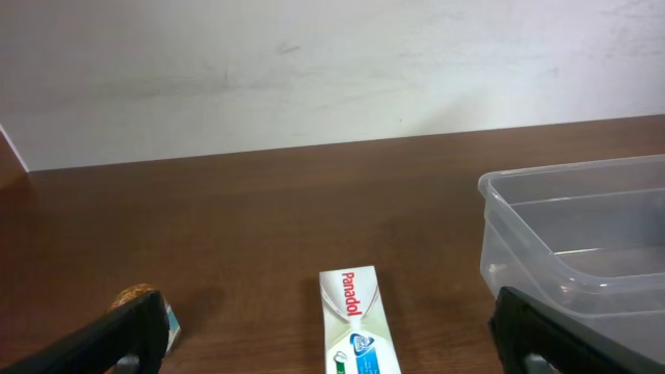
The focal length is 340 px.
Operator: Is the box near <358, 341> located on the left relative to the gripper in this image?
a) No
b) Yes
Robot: a) No
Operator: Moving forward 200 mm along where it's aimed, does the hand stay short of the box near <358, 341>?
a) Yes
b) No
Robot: b) No
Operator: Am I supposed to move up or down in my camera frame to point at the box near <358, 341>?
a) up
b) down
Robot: b) down
